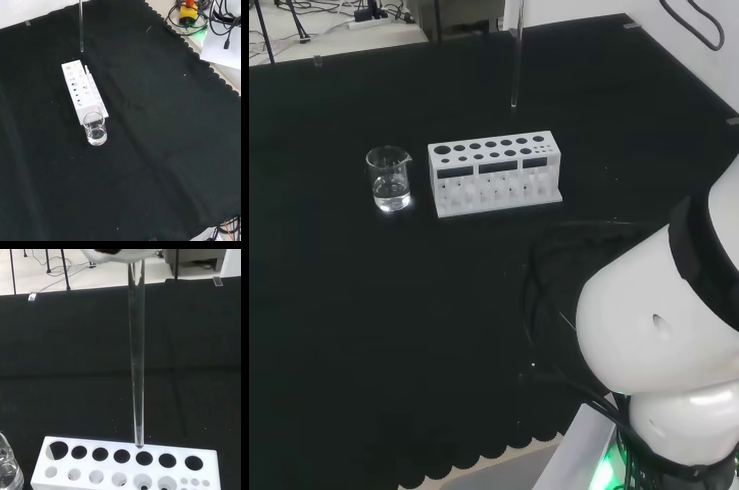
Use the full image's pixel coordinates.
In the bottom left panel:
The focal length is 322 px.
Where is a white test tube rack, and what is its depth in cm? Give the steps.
Position in the image: (128, 469)
Opposite edges: (34, 469), (218, 469)
Size in pixels = 218 - 34 = 184 px
True size ≈ 23.4 cm
Depth = focal length * true size / size in pixels = 322 * 23.4 / 184 = 40.9 cm
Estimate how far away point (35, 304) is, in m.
0.886
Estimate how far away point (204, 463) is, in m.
0.412
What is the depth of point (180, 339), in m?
0.719
